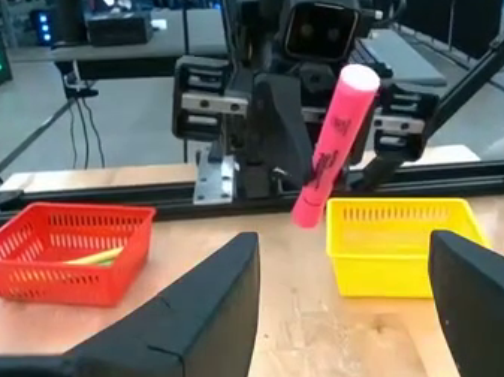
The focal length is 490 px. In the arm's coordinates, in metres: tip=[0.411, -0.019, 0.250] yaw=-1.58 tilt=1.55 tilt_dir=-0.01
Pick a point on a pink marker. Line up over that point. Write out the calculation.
Pink marker: at (358, 84)
Spot straight below the gripper: below the image
Offset right in the image: about 0.019 m
Offset up in the image: about 0.123 m
Image right, in the arm's axes = (cos(yaw), sin(yaw)) = (cos(-1.58), sin(-1.58)) = (-0.009, -1.000)
Image up, in the arm's axes = (-sin(yaw), cos(yaw)) = (1.000, -0.009)
Move = offset right * image right + offset up * image up = 0.019 * (-0.009, -1.000) + 0.123 * (1.000, -0.009) = (0.123, -0.020) m
Target = tip + move = (0.411, -0.019) + (0.123, -0.020) = (0.534, -0.039) m
Length of the move = sqrt(0.123^2 + (-0.020)^2) = 0.125 m
Lined up before moving (within 0.02 m)? 0.125 >= 0.02, so no
